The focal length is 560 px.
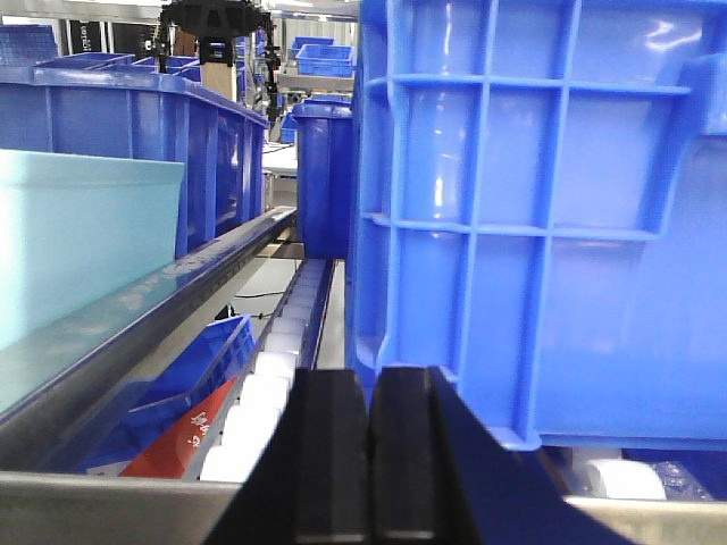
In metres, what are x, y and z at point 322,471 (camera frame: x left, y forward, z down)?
(0.006, 0.079, 0.030)

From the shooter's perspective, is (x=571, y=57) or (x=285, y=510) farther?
(x=571, y=57)

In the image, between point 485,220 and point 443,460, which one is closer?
point 443,460

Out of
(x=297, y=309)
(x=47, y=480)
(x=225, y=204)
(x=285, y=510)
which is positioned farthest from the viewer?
(x=225, y=204)

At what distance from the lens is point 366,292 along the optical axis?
0.25m

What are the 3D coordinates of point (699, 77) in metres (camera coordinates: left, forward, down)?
(-0.115, 0.195, -0.061)

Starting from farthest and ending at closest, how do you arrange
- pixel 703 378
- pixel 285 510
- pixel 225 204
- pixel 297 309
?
pixel 225 204, pixel 297 309, pixel 703 378, pixel 285 510

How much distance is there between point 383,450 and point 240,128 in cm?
71.9

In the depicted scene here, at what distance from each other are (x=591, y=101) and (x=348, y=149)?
1.442ft

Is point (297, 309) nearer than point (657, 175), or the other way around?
point (657, 175)

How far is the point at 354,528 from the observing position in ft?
0.23

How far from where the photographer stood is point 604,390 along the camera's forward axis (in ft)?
0.78

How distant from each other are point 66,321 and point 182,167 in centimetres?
21.5

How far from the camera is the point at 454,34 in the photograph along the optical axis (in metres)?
0.20

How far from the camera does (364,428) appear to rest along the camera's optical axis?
0.09 metres

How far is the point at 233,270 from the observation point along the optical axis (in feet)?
1.87

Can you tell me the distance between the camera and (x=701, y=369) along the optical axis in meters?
0.24

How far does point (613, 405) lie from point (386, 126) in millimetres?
149

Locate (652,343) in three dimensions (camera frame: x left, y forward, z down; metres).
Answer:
(-0.121, 0.238, 0.037)

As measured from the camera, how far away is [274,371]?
0.35 meters

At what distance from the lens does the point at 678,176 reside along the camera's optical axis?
209 millimetres

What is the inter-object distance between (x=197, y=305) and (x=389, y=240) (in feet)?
0.91

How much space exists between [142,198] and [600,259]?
1.082 feet
